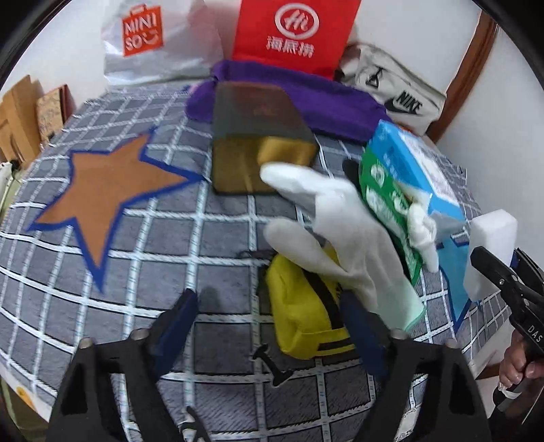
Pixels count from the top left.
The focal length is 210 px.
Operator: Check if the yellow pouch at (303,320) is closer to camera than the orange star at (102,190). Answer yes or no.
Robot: yes
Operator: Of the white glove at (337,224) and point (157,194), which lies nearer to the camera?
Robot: The white glove at (337,224) is nearer.
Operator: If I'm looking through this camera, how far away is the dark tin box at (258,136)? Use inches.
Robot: About 5.0in from the camera.
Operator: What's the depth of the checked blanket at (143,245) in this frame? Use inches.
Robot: It's 5.3in away.
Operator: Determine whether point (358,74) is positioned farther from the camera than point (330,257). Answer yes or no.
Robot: yes
